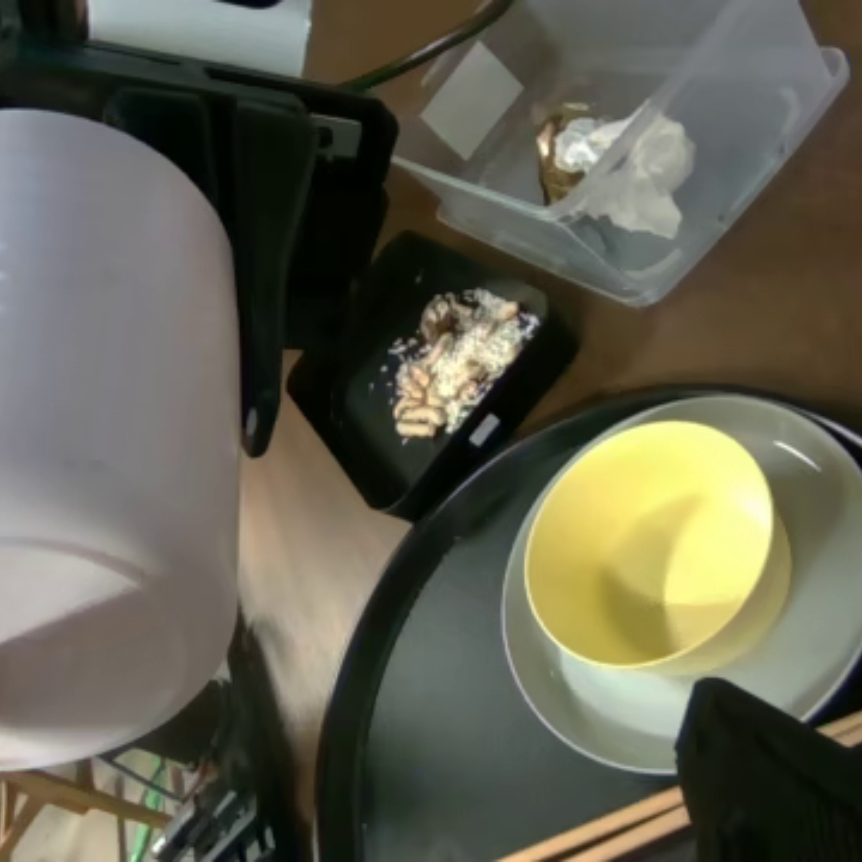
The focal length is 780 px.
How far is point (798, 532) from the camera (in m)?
0.346
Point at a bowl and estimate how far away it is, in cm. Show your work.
Pixel: (659, 549)
Endpoints: (527, 547), (786, 547)
Size in the image = 786 − 527 = 259 px
True size ≈ 11.7 cm
Distance = focal length × true size / size in the image = 780 × 11.7 / 259 = 35.2 cm
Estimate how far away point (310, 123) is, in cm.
17.3
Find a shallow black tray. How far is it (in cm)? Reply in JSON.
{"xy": [453, 781], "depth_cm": 42.5}
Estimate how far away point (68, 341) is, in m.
0.103
